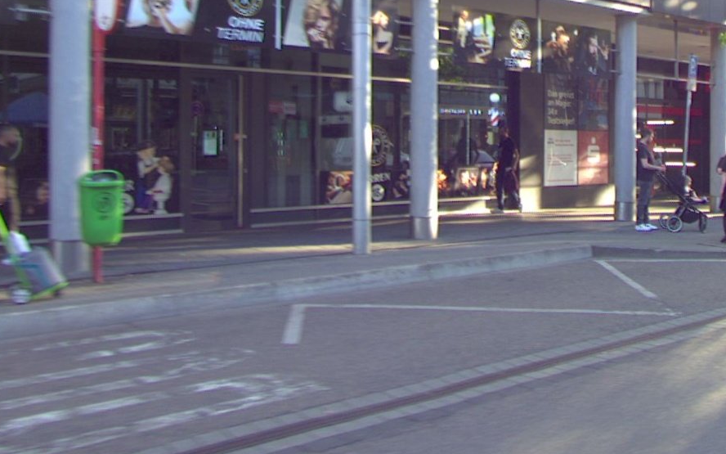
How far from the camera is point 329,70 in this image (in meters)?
14.7

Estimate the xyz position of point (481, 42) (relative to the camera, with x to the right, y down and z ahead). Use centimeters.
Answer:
(191, -286, 1276)

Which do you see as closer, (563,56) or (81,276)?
(81,276)

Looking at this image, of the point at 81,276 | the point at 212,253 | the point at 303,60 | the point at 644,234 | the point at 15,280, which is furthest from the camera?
the point at 303,60

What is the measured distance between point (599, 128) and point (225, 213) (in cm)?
976

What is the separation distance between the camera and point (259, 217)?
14248mm

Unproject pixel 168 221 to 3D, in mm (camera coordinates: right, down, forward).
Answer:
(-3064, -112, 13331)

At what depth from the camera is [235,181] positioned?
1412cm

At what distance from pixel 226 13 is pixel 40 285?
420 cm

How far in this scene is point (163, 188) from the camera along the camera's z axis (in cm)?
1325

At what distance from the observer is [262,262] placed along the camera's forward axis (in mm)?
9682

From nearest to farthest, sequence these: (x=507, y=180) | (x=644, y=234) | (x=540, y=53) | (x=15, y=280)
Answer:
(x=15, y=280)
(x=644, y=234)
(x=540, y=53)
(x=507, y=180)

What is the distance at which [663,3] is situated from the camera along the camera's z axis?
14.9m

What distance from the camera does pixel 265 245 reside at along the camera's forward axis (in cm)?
1129

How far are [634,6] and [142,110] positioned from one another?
1128cm

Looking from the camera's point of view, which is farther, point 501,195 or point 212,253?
point 501,195

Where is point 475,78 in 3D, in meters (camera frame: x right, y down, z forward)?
(2.57, -3.25, 18.22)

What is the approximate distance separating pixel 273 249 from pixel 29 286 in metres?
3.82

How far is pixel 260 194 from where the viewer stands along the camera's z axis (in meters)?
14.2

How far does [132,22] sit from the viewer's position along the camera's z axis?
955 cm

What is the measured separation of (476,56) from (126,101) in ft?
31.1

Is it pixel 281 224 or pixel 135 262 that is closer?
pixel 135 262

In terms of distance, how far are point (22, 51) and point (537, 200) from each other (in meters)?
10.8
